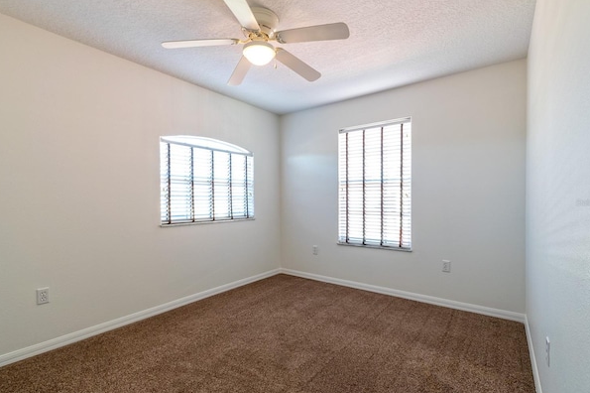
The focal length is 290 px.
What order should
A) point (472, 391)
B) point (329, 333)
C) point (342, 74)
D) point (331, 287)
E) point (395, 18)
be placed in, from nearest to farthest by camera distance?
point (472, 391), point (395, 18), point (329, 333), point (342, 74), point (331, 287)

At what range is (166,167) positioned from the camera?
3294 millimetres

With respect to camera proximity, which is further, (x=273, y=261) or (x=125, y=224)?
(x=273, y=261)

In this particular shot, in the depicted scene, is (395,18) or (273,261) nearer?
(395,18)

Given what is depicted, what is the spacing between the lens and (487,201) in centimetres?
303

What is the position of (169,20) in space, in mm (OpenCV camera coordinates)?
(-951, -1328, 2226)

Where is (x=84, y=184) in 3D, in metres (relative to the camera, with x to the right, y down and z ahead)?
(-1.89, -0.11, 2.61)

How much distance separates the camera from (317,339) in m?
2.52

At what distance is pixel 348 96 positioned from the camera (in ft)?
12.8

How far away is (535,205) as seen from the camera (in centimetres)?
209

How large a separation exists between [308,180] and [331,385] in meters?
2.95

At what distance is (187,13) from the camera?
214 centimetres

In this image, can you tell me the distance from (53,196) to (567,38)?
11.1ft

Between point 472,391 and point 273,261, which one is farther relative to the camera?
point 273,261

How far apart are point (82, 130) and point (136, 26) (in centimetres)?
103

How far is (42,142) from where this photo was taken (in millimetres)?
2374

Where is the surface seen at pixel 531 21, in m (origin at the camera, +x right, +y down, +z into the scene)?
(1.81, -1.34, 2.26)

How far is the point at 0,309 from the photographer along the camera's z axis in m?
2.16

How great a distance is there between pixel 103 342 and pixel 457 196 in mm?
3744

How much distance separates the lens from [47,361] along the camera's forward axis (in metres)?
2.20

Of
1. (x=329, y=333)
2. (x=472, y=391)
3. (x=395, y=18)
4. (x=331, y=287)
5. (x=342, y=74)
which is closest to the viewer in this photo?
(x=472, y=391)

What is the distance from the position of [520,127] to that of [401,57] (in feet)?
4.45

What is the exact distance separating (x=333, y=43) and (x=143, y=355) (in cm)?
302
